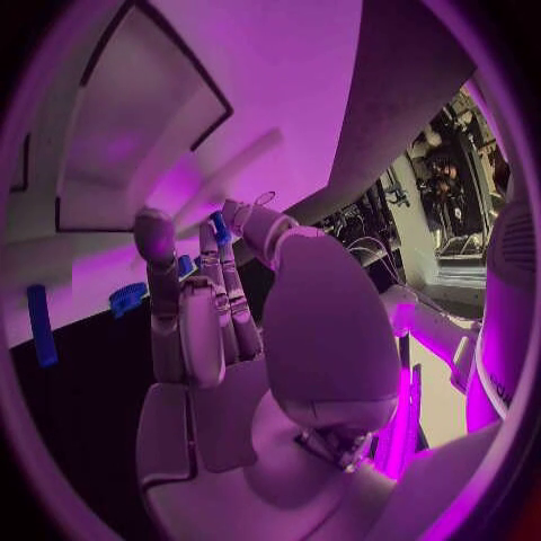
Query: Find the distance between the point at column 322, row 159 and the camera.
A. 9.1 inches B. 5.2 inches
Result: B
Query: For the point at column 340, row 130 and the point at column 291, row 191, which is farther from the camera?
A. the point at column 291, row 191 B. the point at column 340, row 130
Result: A
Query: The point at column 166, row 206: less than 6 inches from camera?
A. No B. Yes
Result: B
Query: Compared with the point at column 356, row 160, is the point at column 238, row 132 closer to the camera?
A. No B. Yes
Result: B
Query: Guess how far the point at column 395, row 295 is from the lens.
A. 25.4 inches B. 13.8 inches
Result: B
